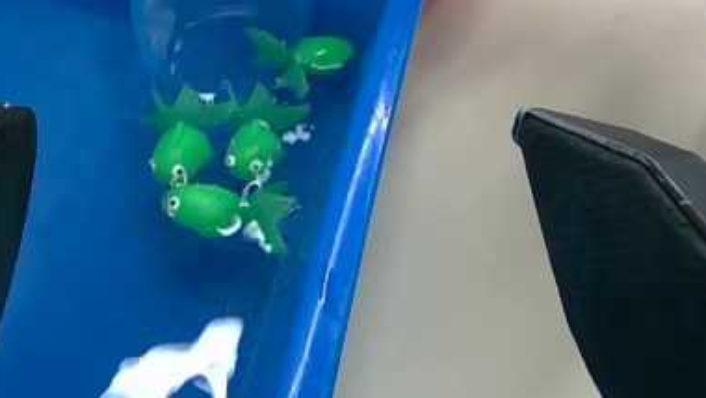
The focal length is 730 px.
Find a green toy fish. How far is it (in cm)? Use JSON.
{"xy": [203, 209], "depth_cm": 20.2}
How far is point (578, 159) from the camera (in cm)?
8.6
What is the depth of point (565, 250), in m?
0.088
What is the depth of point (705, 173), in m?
0.073
